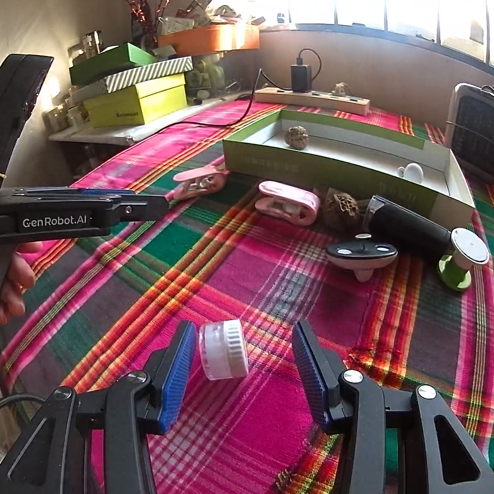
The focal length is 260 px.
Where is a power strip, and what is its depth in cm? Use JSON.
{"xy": [311, 96], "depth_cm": 44.8}
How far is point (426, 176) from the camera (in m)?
0.235
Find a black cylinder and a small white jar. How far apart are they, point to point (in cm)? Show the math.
Black cylinder: at (404, 228), depth ≈ 15.3 cm
Small white jar: at (223, 350), depth ≈ 10.6 cm
Difference in the image plane ≈ 13.5 cm
Depth difference = 15.3 - 10.6 = 4.7 cm
Straight-line distance = √(difference in the image plane² + depth difference²) = √(13.5² + 4.7²) = 14.3 cm
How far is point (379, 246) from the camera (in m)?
0.141
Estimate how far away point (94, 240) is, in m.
0.205
